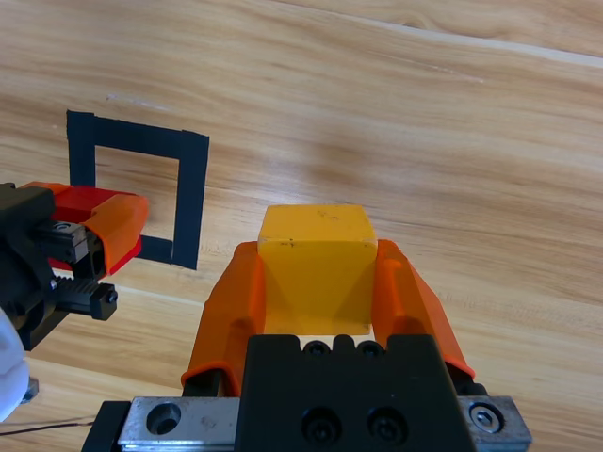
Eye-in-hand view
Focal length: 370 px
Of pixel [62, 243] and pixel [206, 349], pixel [62, 243] is lower.
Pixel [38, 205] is 11.8 centimetres above the work surface.
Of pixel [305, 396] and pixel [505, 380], pixel [505, 380] is lower.
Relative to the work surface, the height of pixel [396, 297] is 15.4 centimetres.
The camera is 25.5 centimetres above the work surface.
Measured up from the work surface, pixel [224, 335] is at 17.2 centimetres.
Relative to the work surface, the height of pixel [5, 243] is 13.9 centimetres.
